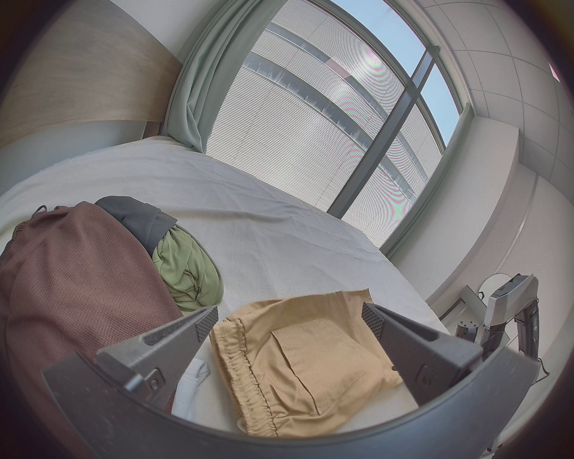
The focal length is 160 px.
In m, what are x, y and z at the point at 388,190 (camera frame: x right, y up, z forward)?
(1.087, 0.425, 1.445)

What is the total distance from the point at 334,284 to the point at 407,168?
1.709 metres

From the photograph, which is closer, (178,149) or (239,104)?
(178,149)

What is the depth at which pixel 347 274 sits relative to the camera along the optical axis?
52.7 centimetres

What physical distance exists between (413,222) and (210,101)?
2351mm

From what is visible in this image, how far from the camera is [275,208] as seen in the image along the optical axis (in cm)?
70.6

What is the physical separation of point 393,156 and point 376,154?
237mm

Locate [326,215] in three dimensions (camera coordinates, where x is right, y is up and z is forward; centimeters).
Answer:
(33.0, 11.8, 125.1)

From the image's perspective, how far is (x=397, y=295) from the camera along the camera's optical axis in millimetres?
605

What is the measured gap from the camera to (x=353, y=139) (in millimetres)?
1193

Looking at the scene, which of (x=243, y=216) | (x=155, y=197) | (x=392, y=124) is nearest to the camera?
(x=155, y=197)

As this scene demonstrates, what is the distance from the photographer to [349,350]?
229 millimetres

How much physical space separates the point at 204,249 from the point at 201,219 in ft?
0.398

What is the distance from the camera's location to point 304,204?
112.4 cm

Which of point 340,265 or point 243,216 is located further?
point 340,265

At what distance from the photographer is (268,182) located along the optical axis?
3.964ft

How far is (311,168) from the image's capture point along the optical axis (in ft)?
4.064

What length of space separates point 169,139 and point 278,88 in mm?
799

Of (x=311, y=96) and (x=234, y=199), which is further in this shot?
(x=311, y=96)

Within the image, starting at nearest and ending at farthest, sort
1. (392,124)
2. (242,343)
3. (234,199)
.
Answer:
1. (242,343)
2. (234,199)
3. (392,124)

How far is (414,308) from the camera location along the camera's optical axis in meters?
0.594

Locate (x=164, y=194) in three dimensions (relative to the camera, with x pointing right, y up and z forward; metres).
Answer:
(-0.315, 0.093, 0.329)

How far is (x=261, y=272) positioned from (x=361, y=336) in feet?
0.843
